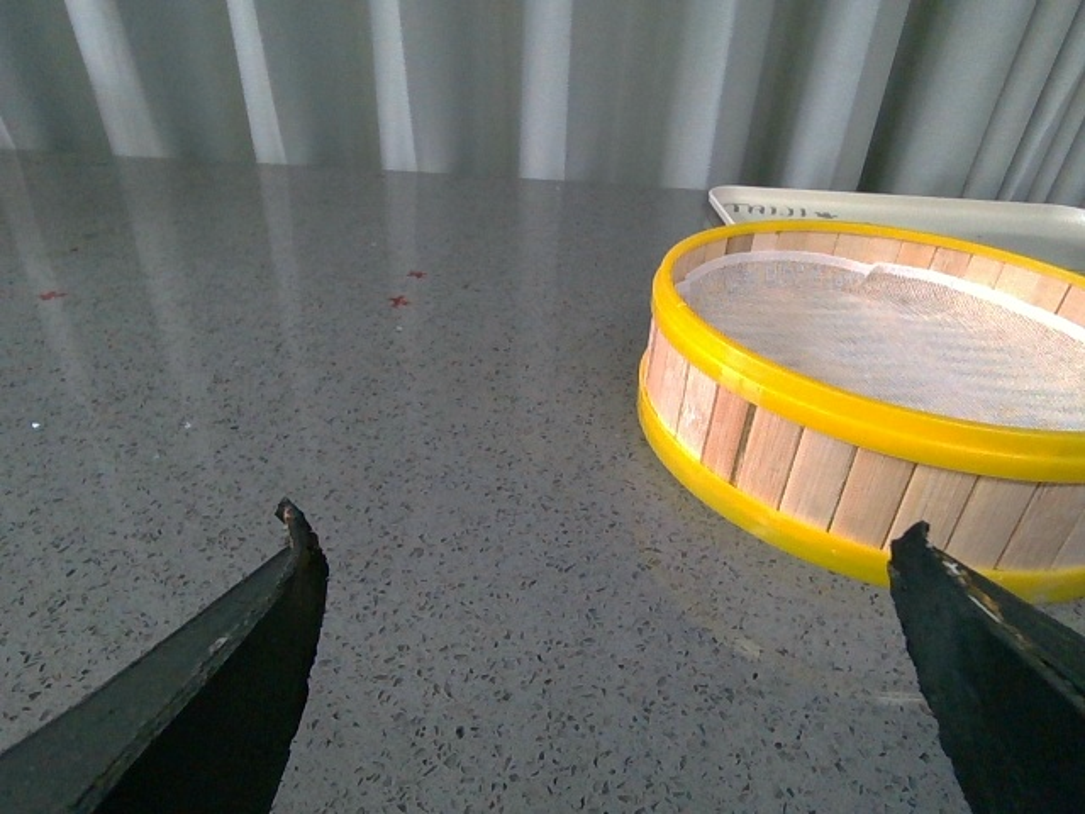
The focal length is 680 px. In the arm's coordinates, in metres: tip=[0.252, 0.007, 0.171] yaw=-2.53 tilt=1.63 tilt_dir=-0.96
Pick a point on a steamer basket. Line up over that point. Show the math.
Steamer basket: at (823, 467)
Where the gripper would land: below the image
Error right in the image ≈ 0.087 m
Error up in the image ≈ 0.111 m
Image right, in the arm's axes = (cos(yaw), sin(yaw)) = (cos(-2.53), sin(-2.53)) = (-0.819, -0.574)
Image up, in the arm's axes = (-sin(yaw), cos(yaw)) = (0.574, -0.819)
Move = error right × image right + error up × image up = 0.087 × (-0.819, -0.574) + 0.111 × (0.574, -0.819) = (-0.008, -0.141) m
Goal = tip + move = (0.252, 0.007) + (-0.008, -0.141) = (0.244, -0.134) m
Length of the move = √((-0.008)² + (-0.141)²) = 0.141 m
Lined up before moving (within 0.02 m)? 0.141 ≥ 0.02, so no
